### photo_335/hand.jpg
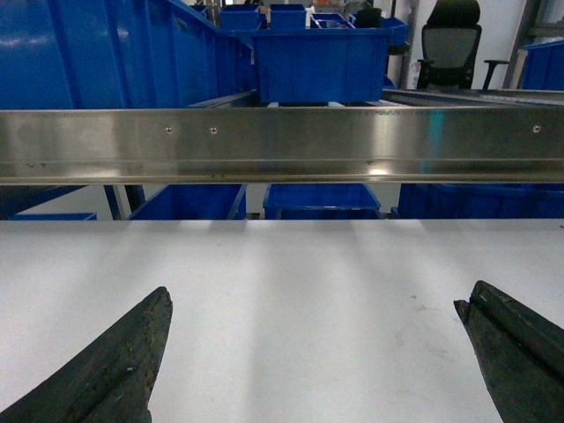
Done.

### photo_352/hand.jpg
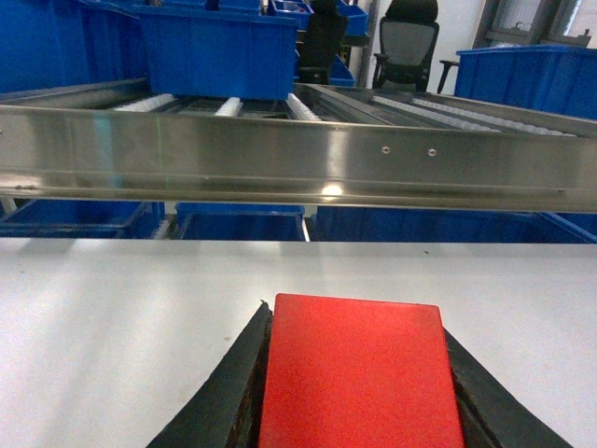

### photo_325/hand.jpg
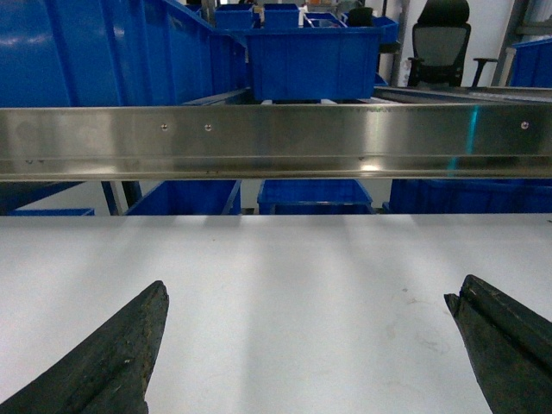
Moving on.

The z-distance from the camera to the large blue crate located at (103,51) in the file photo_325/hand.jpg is 436 millimetres.
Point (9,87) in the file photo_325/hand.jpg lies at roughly 466 millimetres from the camera.
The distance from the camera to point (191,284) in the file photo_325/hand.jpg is 425 millimetres.
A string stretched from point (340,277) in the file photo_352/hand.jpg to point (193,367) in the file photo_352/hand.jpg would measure 209 millimetres.
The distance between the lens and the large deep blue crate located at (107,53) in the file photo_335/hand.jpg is 436 millimetres.
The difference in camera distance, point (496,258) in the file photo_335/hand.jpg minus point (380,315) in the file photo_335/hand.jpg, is 90 millimetres.
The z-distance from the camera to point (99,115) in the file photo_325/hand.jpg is 444 millimetres.
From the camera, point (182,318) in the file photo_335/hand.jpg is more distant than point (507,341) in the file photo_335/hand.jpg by 300 millimetres.
